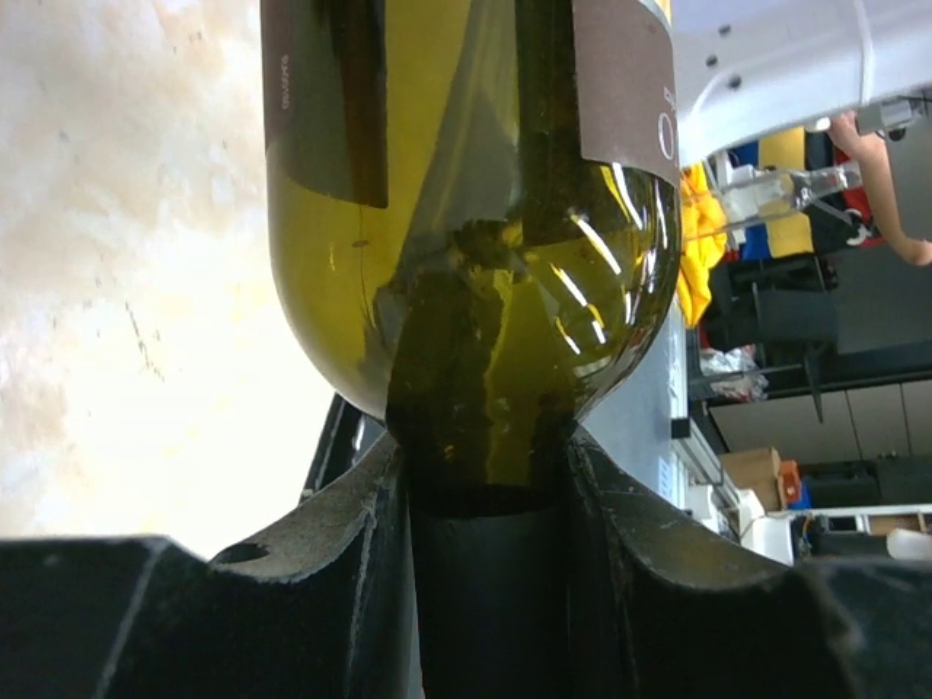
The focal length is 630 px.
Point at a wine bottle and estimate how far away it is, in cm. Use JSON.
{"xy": [472, 115], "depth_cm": 8.5}
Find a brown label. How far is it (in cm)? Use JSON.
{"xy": [622, 40], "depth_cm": 8.9}
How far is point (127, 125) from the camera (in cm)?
24.7
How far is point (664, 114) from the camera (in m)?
0.097
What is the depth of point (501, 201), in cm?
8.6
